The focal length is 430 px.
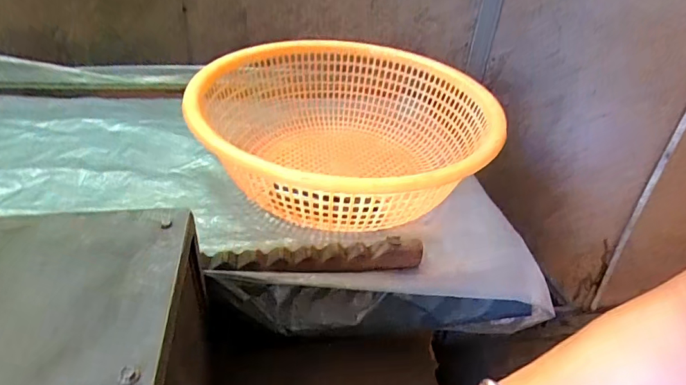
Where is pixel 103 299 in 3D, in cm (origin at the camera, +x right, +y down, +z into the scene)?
(-17.0, 7.6, 30.6)

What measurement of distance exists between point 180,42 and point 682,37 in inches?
44.08

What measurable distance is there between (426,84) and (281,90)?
24.2 cm

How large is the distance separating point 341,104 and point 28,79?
0.57 m

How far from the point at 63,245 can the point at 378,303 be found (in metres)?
0.30

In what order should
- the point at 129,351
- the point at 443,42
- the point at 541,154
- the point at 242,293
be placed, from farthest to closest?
1. the point at 541,154
2. the point at 443,42
3. the point at 242,293
4. the point at 129,351

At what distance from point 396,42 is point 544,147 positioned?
1.643ft

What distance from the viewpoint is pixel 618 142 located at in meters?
1.15

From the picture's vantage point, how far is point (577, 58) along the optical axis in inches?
38.54

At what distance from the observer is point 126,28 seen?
32.93 inches

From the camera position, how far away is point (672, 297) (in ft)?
1.08

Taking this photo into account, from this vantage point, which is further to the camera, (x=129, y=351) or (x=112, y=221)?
(x=112, y=221)

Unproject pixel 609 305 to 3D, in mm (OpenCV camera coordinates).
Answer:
(930, 394, 1504)

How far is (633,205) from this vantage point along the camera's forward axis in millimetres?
1296

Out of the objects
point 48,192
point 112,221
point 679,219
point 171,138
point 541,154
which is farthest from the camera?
point 679,219

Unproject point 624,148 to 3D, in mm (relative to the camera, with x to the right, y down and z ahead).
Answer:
(762, -119, 1168)

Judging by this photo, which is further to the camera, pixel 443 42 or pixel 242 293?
pixel 443 42

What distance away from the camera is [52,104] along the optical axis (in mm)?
760

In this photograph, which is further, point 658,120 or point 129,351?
point 658,120

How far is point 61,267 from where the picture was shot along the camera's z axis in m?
0.33

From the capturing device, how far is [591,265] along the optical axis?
1.46 m

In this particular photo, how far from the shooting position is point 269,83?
0.69 m

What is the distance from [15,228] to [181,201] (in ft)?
0.72
